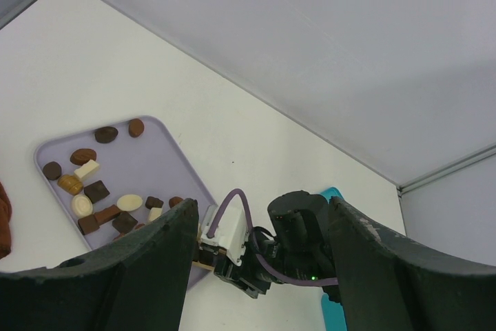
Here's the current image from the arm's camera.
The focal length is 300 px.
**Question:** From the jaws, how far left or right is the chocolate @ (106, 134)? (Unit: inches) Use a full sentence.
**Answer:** Laterally, the chocolate @ (106, 134) lies away from the gripper tips by 10.3in left.

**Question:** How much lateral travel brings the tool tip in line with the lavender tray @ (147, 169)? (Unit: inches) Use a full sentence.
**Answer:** The sideways correction needed to align the end effector with the lavender tray is 8.1in left.

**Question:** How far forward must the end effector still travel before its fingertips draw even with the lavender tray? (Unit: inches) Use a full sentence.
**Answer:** In the gripper's forward direction, the gap from the tips to the lavender tray measures 9.8in.

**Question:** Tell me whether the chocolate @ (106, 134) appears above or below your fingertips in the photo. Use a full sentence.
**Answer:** The chocolate @ (106, 134) appears above the fingertips in the photo.

